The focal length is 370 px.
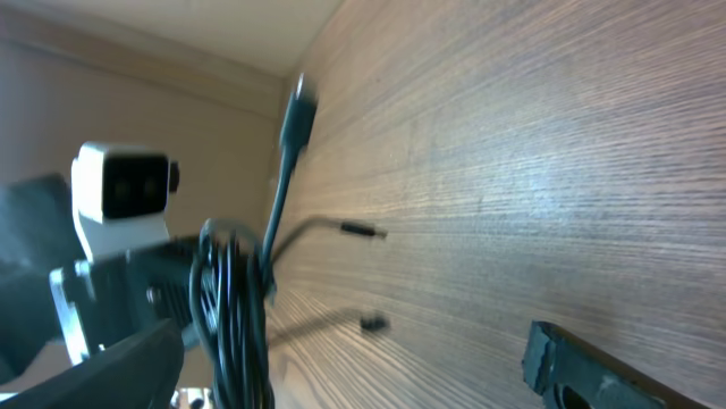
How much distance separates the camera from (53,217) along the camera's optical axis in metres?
0.24

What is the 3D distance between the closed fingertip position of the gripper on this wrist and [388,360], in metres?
0.28

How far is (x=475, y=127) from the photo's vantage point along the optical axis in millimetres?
299

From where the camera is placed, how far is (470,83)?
313mm

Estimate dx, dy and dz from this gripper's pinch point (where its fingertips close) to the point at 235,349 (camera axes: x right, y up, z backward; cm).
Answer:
(-5.8, -3.4, -7.8)

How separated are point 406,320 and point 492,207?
0.14 meters

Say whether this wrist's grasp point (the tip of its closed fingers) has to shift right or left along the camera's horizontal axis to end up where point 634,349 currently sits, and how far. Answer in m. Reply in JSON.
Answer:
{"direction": "right", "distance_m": 0.134}

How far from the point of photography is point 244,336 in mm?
176

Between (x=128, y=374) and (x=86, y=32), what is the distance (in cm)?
98.1

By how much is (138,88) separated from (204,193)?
274mm

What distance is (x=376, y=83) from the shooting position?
1.557ft

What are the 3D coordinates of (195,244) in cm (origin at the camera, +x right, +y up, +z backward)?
(-9.9, -2.5, -22.3)

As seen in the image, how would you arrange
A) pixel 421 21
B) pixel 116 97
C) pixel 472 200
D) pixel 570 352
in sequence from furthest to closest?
pixel 116 97
pixel 421 21
pixel 472 200
pixel 570 352

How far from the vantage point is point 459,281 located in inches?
11.30

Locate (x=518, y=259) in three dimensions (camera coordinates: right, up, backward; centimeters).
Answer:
(10.6, -3.7, -24.3)

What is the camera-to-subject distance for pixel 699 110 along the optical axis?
16.9cm

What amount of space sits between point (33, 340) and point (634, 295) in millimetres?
372

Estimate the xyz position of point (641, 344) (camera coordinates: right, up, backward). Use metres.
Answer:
(0.135, -0.068, -0.174)

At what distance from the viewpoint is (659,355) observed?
168 mm

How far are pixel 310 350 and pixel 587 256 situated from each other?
41.9 cm

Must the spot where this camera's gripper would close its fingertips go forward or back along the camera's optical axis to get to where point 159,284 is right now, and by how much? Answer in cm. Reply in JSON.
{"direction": "forward", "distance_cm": 10.6}

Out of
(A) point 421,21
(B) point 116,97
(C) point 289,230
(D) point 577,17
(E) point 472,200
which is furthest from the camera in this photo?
(B) point 116,97

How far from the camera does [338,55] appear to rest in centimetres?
61.4

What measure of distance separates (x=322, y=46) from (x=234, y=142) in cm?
34.3

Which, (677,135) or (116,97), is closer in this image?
(677,135)

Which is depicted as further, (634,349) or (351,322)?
(351,322)

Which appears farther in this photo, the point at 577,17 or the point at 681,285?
the point at 577,17
